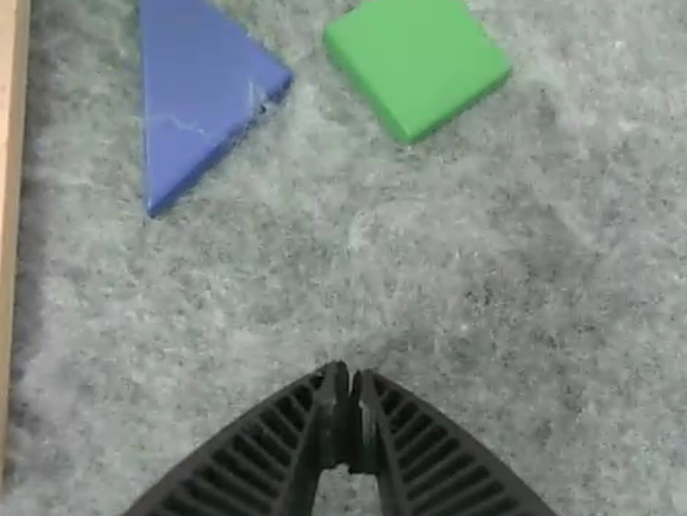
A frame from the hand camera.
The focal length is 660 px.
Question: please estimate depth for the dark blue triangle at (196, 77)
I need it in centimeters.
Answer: 16.4

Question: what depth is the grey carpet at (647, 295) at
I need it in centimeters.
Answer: 17.4

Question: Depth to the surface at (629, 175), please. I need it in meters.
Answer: 0.182

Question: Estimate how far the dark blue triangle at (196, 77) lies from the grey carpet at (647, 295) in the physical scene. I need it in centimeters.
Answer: 12.9

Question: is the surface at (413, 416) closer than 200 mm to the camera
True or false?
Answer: True

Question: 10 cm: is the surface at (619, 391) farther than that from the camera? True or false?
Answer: True

